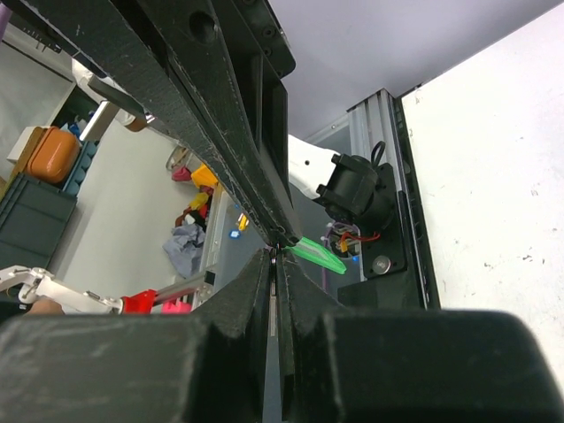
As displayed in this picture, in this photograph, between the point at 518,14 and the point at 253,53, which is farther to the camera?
the point at 518,14

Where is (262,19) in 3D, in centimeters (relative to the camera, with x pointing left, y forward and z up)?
(0.8, 14.0, 7.8)

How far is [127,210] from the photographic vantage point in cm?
240.2

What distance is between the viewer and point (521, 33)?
0.527m

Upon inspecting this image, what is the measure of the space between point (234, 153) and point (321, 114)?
67.9 cm

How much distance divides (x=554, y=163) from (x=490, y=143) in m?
0.088

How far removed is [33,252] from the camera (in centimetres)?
182.5

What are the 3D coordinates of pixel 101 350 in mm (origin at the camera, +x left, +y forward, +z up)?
(16, 31, -13)

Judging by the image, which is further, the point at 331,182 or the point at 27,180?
the point at 27,180

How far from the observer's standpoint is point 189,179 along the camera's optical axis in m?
2.750

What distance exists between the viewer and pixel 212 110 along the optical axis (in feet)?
0.384

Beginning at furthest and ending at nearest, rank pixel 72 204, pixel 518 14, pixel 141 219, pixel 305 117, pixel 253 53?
pixel 141 219
pixel 72 204
pixel 305 117
pixel 518 14
pixel 253 53

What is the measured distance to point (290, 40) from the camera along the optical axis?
619 mm

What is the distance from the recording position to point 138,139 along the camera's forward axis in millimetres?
2673

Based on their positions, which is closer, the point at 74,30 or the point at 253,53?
the point at 74,30

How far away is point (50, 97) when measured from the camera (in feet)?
8.581

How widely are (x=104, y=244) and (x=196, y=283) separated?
1627 mm

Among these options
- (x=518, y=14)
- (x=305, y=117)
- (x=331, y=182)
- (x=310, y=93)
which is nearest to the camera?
(x=331, y=182)

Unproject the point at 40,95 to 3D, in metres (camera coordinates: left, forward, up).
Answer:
(1.813, 2.570, 0.874)

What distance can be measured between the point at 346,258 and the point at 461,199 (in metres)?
0.200

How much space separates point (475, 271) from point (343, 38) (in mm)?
440

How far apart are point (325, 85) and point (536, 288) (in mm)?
504

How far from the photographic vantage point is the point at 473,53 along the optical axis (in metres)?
0.613
